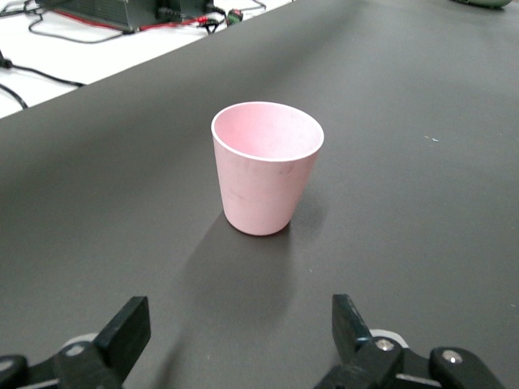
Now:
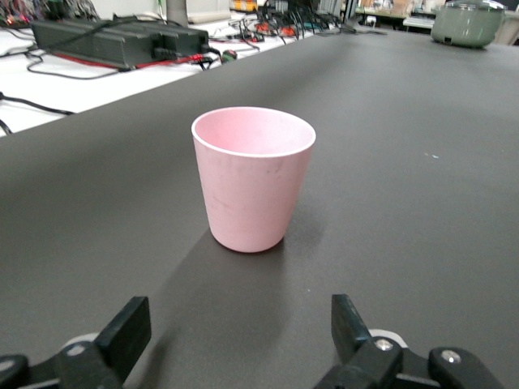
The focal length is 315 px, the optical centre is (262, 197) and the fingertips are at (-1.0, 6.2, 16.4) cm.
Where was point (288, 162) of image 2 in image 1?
[298, 164]
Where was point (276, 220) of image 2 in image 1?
[284, 209]
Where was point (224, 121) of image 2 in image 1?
[240, 117]
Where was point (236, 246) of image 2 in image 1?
[248, 230]
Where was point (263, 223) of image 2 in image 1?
[273, 212]
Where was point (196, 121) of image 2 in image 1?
[215, 118]
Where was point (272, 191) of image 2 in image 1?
[282, 188]
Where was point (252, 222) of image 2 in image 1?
[264, 212]
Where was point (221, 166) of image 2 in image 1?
[239, 166]
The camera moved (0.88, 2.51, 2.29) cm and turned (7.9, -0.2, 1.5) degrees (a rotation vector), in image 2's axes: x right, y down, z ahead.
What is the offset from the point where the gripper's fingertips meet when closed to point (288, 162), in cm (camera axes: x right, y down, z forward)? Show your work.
Same point in image 1: (298, 164)
Lens distortion: small
With the camera's turn undone = (298, 164) rotated by (-7.9, 0.2, -1.5) degrees = (299, 207)
Parallax in y = 207 − 162 = 45 px
Pixels from centre = 207 − 197 = 10 px
Depth = (focal length × move down − pixels from centre × move ahead) ÷ parallax = (315 × 2.51 − 10 × 2.29) ÷ 45 = (790.65 − 22.9) ÷ 45 = 767.75 ÷ 45 = 17.1 cm
Right of the camera = (x − centre x) × depth ÷ focal length = (288 − 262) × 17.1 ÷ 315 = 1.4 cm
Down from the camera = (y − centre y) × depth ÷ focal length = (162 − 197) × 17.1 ÷ 315 = -1.9 cm
Offset = (right, down, depth) − fingertips = (1.4, -1.9, 17.1) − (-1.0, 6.2, 16.4) = (2.4, -8.1, 0.7) cm
Would closing now pinch that exact spot? no
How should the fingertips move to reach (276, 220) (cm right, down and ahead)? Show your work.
Same point in image 1: (284, 209)
Lens distortion: small
With the camera's turn undone = (284, 209) rotated by (-7.9, 0.2, -1.5) degrees = (286, 252)
Parallax in y = 252 − 220 = 32 px
Pixels from centre = 252 − 197 = 55 px
Depth = (focal length × move down − pixels from centre × move ahead) ÷ parallax = (315 × 2.51 − 55 × 2.29) ÷ 32 = (790.65 − 125.95) ÷ 32 = 664.7 ÷ 32 = 20.8 cm
Right of the camera = (x − centre x) × depth ÷ focal length = (276 − 262) × 20.8 ÷ 315 = 0.9 cm
Down from the camera = (y − centre y) × depth ÷ focal length = (220 − 197) × 20.8 ÷ 315 = 1.5 cm
Offset = (right, down, depth) − fingertips = (0.9, 1.5, 20.8) − (-1.0, 6.2, 16.4) = (1.9, -4.7, 4.4) cm
Would closing now pinch that exact spot? no
